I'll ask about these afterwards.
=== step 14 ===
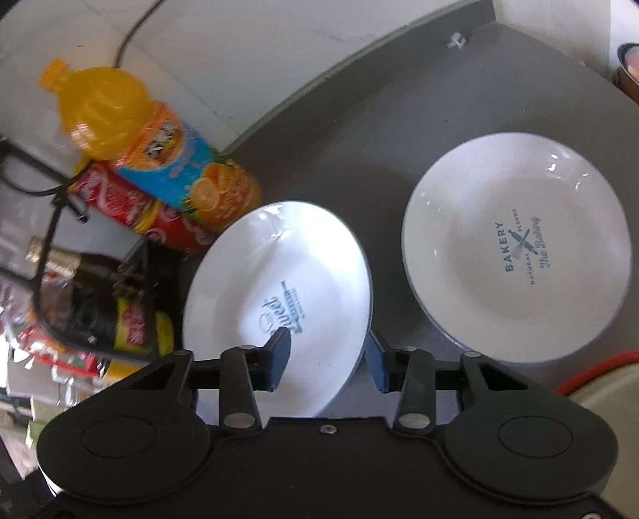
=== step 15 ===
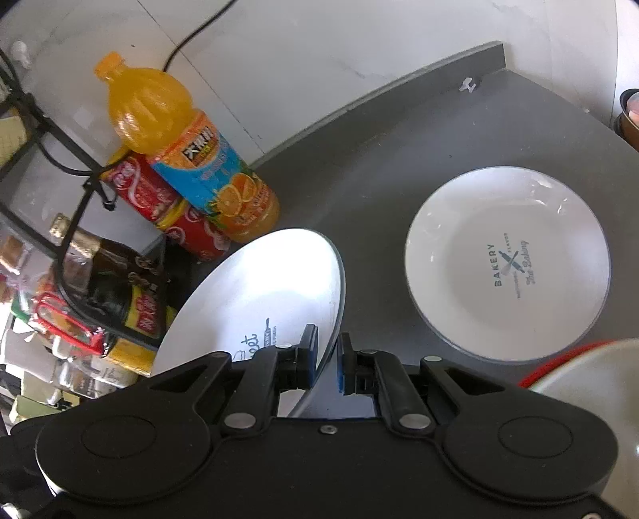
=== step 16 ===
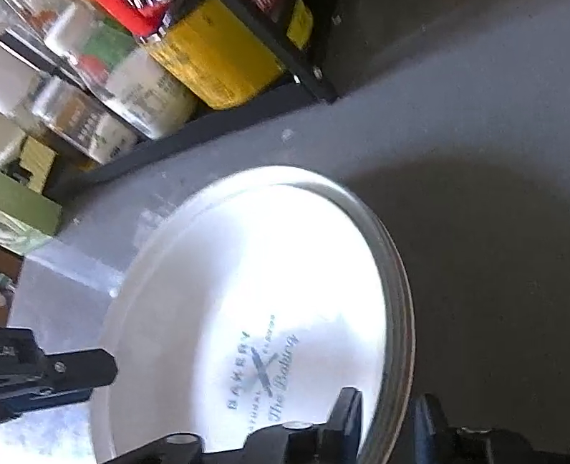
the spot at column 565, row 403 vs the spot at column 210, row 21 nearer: The spot at column 565, row 403
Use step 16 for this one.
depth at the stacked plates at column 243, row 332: 261 mm
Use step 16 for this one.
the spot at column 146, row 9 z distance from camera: 290 mm
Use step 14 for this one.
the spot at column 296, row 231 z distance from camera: 265 mm
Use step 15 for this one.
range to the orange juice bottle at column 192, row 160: 251 mm
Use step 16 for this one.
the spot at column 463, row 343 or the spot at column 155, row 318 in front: The spot at column 463, row 343
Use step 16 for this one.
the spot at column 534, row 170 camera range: 224 mm
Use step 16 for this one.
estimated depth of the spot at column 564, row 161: 217 mm
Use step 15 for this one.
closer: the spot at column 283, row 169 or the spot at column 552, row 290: The spot at column 552, row 290
